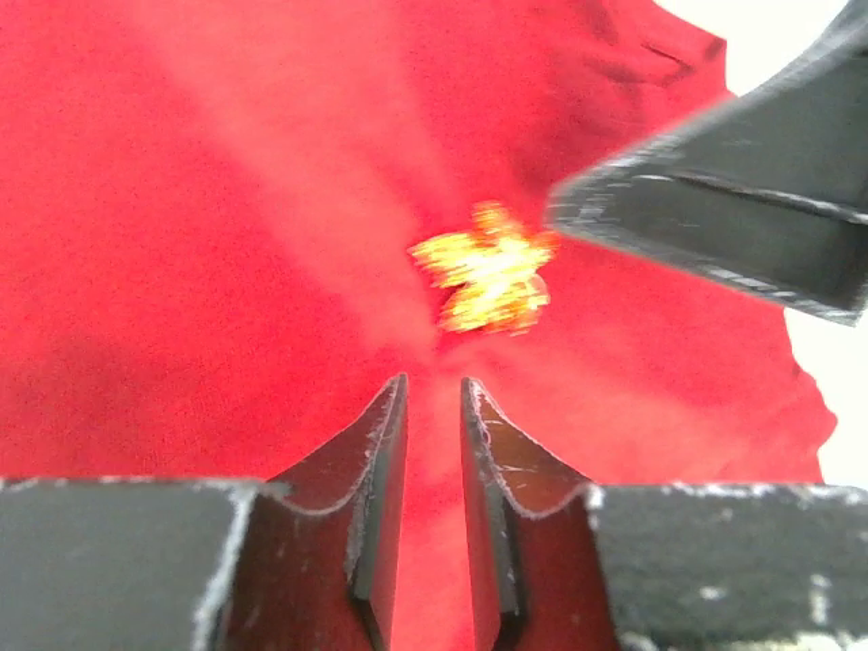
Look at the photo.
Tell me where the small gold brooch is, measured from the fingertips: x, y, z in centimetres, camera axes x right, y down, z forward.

2.1, -4.2, 4.1

